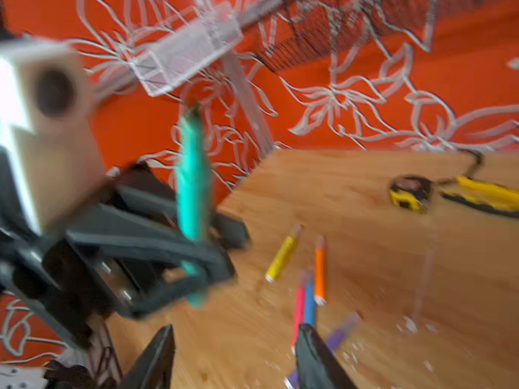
<question>If I want to set a napkin beside the green pen near (195, 202) on the side facing the orange pen near (321, 257), which side of the green pen near (195, 202) is that in the image, left or right?
1. right 2. left</question>
<answer>1.</answer>
<question>With only the camera's flash lighting them and equally reflective surfaces, which should I tell someone will look dimmer, the green pen near (195, 202) or the orange pen near (321, 257)?
1. the orange pen 2. the green pen</question>
<answer>1.</answer>
<question>If the green pen near (195, 202) and the yellow pen near (280, 260) were slid sideways until both sat on one line of sight from the camera, which would block the view of the other, the green pen near (195, 202) or the yellow pen near (280, 260)?
1. the yellow pen 2. the green pen</question>
<answer>2.</answer>
